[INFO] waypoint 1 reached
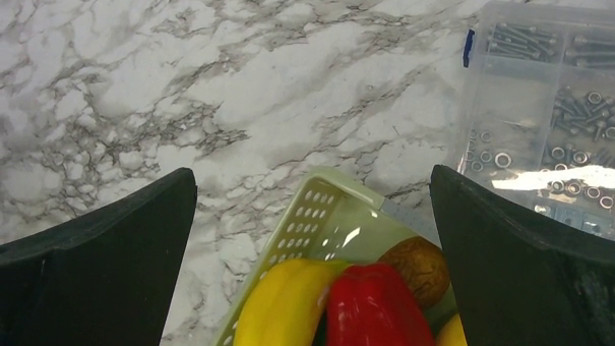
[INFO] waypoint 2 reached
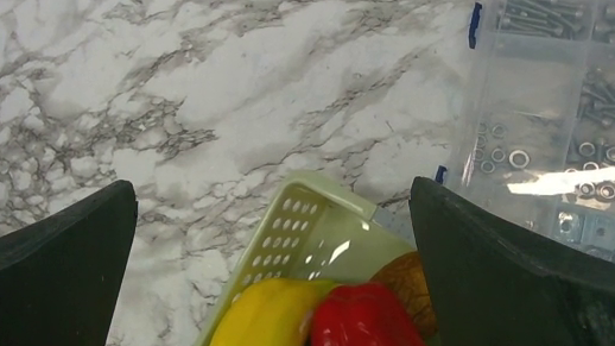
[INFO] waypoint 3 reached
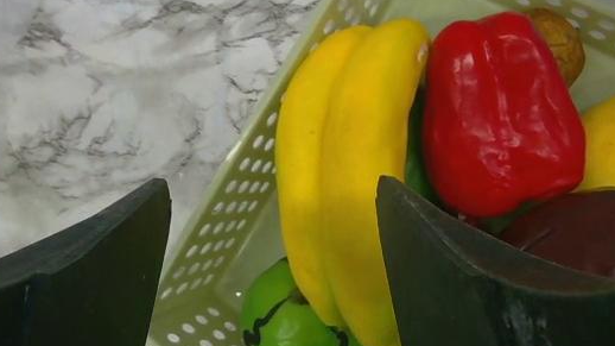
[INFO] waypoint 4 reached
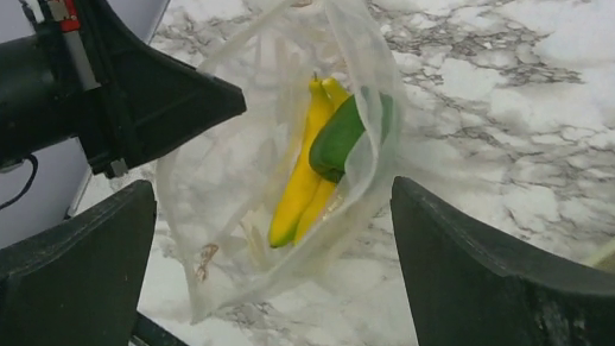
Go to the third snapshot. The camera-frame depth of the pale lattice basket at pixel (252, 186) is 0.288 m.
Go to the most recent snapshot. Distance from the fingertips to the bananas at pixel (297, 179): 0.315 m.
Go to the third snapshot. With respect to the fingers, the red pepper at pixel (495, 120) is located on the right.
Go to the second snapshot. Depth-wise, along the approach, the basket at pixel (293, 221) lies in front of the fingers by 0.087 m.
